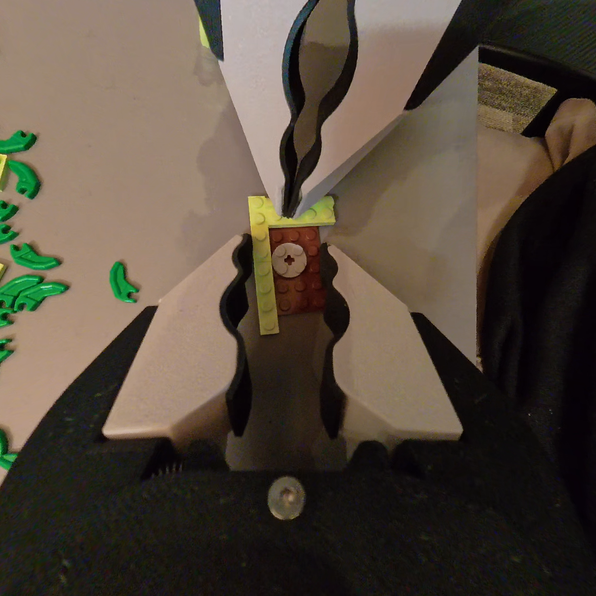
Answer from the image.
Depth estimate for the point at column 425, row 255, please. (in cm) 16.7 cm or so.
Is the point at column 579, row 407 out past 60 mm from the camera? yes
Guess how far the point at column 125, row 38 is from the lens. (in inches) Its depth is about 6.2 in.
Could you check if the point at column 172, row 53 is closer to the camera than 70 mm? no
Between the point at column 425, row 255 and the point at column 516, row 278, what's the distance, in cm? roughly 5.6 cm
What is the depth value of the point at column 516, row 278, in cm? Estimated at 17.9 cm.
